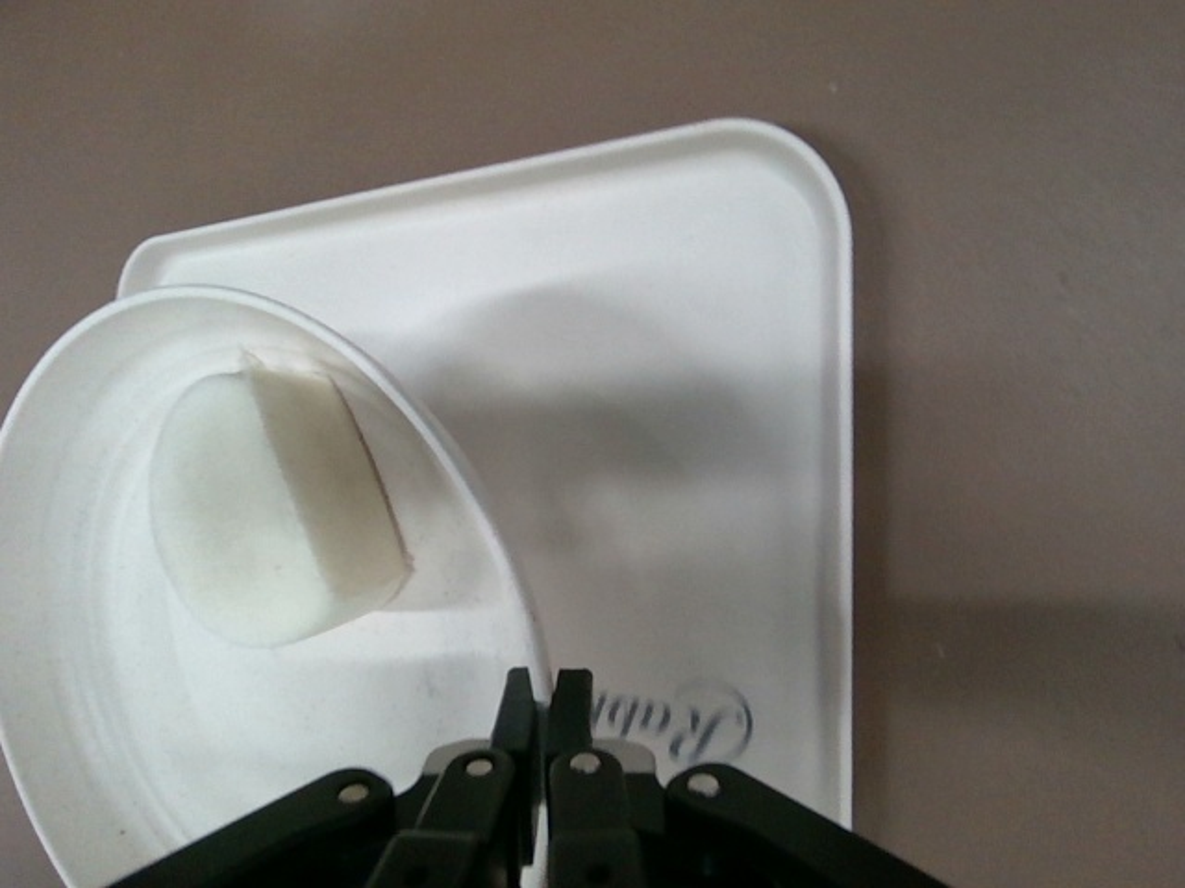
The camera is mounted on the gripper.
How much distance separates the camera from the bun near (280, 498)? A rough figure will do. Say it as you would aloud. seventeen centimetres
How much distance separates the camera from the tray near (706, 333)? A rough figure will do. Say it as you would aloud. twenty centimetres
Please compute the straight-line distance between the tray near (706, 333) and the bun near (280, 498). A rough figure will do. Say it as you would aloud. twelve centimetres
Give your best guess for how wide the bun near (280, 498) is. A rough figure will do. Say it as you would aloud. six centimetres
